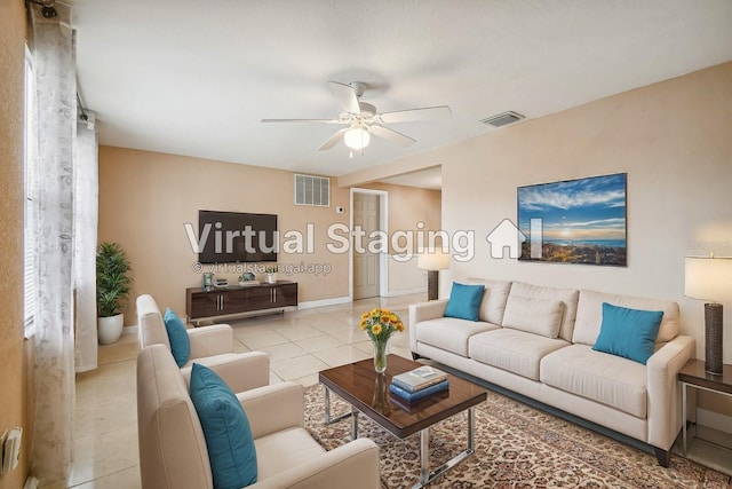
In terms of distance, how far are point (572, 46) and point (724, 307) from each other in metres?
2.18

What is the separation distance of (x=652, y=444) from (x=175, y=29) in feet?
12.7

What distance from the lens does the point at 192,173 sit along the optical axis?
532cm

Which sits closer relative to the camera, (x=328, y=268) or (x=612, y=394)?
(x=612, y=394)

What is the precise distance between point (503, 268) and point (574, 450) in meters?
2.05

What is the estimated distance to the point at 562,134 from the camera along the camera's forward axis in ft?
11.1

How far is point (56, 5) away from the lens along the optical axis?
6.13 ft

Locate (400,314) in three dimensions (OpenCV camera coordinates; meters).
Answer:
(0.62, 1.25, 6.05)

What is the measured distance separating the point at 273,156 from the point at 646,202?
4.58 metres

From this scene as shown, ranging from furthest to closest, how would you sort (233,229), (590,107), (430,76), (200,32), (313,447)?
(233,229) → (590,107) → (430,76) → (200,32) → (313,447)

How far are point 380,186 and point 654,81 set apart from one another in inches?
204

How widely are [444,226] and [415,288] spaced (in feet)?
12.8

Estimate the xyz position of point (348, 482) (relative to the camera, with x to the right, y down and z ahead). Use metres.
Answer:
(-0.07, 0.88, 1.25)

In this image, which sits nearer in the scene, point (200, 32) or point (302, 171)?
point (200, 32)

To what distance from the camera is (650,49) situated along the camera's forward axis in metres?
2.29

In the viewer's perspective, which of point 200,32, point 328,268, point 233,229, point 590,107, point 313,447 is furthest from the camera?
point 328,268

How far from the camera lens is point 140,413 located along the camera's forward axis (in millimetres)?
1158

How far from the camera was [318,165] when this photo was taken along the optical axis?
5.87 meters

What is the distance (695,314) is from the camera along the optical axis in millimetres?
2609

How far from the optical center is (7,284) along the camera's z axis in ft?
4.87

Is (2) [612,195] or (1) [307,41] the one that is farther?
(2) [612,195]

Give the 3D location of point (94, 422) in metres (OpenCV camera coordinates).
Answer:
(-2.04, 1.33, 2.54)

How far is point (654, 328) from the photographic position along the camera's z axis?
95.4 inches
